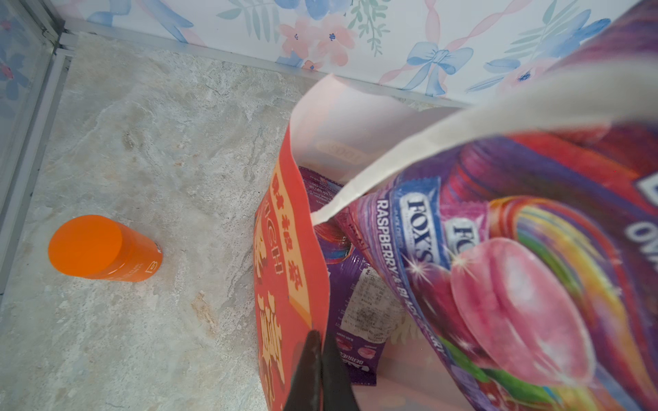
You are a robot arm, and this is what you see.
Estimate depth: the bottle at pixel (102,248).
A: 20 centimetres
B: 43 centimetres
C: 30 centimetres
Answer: A
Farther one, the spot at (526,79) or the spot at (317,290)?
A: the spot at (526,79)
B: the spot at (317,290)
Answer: A
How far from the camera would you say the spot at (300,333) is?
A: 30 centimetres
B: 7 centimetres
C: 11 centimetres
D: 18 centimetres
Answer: C
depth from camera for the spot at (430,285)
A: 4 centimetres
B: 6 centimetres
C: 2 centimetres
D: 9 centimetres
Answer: D
